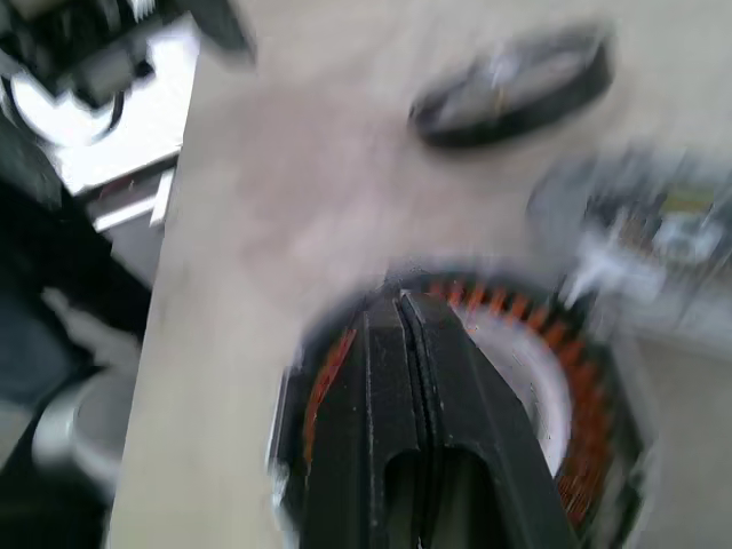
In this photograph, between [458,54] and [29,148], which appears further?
[458,54]

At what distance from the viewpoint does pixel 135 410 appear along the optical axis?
204 millimetres

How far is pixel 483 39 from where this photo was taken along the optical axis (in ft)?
0.914

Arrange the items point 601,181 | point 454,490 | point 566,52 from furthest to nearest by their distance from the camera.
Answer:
point 566,52 → point 601,181 → point 454,490

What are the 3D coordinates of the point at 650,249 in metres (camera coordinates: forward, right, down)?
(0.134, 0.088, -0.007)

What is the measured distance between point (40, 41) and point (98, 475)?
277 millimetres

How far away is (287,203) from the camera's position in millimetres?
251

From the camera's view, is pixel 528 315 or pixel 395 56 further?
pixel 395 56

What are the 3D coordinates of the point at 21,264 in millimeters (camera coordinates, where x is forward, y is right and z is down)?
(754, -575, -14)

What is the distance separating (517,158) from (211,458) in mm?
185

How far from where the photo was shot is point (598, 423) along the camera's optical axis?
0.108 metres

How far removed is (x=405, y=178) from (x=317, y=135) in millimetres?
80

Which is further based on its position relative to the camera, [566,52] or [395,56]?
[395,56]

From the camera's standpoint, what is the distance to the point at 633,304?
120mm

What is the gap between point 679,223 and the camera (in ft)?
0.464

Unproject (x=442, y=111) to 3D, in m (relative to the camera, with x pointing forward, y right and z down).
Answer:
(0.225, 0.042, -0.081)

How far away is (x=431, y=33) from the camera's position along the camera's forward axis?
1.001 ft

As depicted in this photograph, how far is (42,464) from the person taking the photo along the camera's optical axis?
30.3 cm

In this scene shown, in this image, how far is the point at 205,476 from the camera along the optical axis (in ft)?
0.557

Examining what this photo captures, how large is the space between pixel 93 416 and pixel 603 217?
35.3 centimetres

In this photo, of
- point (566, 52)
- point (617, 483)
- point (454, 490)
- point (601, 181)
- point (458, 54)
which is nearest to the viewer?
point (454, 490)

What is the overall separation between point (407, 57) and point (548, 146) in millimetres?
137

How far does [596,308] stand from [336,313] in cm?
7.5
